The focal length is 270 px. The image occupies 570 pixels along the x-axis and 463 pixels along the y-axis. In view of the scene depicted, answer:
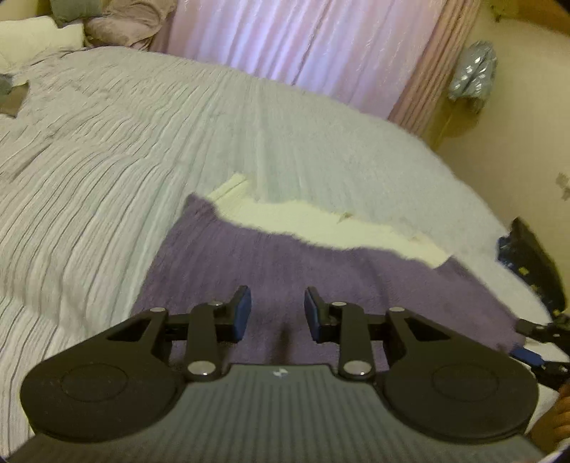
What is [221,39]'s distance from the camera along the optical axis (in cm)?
137.7

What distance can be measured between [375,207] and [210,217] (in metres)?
0.329

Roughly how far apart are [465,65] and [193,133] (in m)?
2.036

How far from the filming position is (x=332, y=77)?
1.575 metres

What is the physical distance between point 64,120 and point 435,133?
230.1 centimetres

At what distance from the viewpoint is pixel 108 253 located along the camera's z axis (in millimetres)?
192

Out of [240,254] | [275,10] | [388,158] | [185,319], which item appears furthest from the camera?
[275,10]

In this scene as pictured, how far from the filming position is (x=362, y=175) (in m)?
0.566

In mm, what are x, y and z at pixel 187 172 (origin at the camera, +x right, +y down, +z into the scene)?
(-131, -81, 358)

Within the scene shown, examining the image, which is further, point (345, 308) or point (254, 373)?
point (345, 308)

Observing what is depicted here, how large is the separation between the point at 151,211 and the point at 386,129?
3.739ft

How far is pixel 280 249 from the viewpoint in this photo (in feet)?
0.811

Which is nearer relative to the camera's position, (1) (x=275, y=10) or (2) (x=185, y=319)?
(2) (x=185, y=319)

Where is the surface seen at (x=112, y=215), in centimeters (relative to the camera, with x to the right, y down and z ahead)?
(-16.3, -1.3, 22.4)

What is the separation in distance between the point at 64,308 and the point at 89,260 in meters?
0.048

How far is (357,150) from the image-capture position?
0.690 meters

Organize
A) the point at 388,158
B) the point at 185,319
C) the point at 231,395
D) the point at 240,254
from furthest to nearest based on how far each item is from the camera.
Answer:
the point at 388,158, the point at 240,254, the point at 185,319, the point at 231,395

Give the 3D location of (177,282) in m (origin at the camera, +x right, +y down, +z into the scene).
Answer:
(-0.070, 0.037, 0.172)

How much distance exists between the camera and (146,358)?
6.0 centimetres

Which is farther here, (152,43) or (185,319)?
(152,43)

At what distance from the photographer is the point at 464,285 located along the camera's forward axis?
12.95 inches

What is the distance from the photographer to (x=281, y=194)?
0.399 metres

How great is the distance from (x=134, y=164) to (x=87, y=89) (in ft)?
1.378
